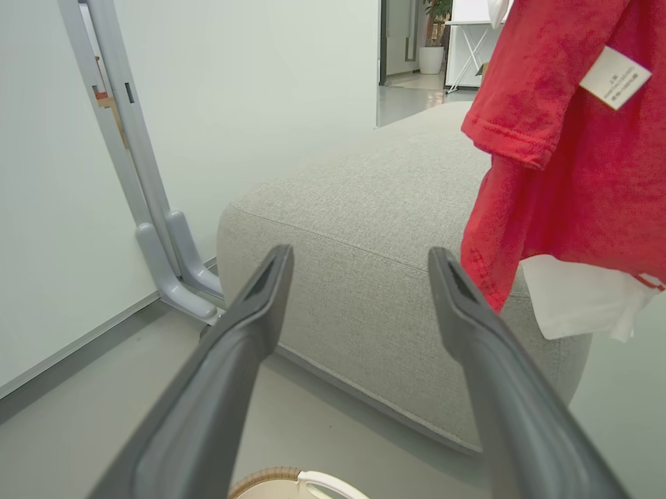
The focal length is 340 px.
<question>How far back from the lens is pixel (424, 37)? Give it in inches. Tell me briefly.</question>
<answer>Roughly 184.1 inches from the viewpoint.</answer>
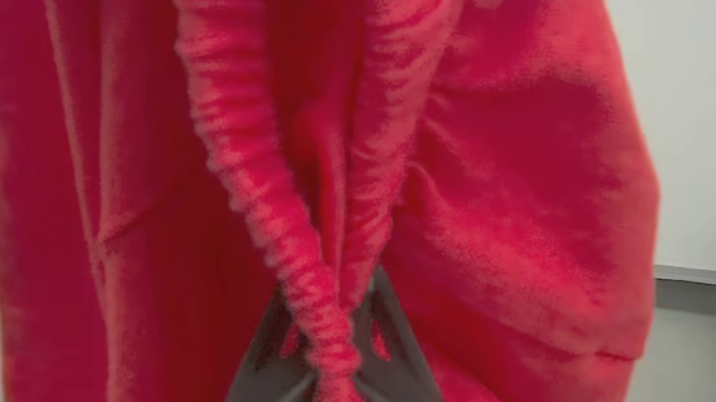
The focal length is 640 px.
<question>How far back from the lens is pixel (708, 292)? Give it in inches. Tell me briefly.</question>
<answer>Roughly 34.5 inches from the viewpoint.</answer>
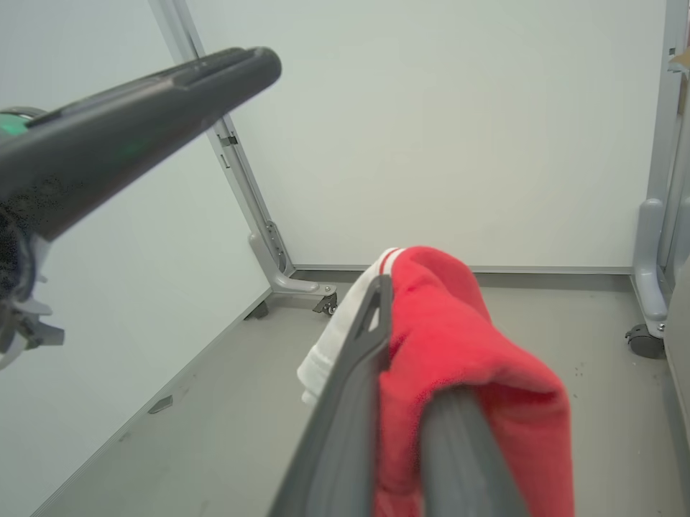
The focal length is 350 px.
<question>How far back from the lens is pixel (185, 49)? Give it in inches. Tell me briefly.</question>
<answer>Roughly 35.0 inches from the viewpoint.</answer>
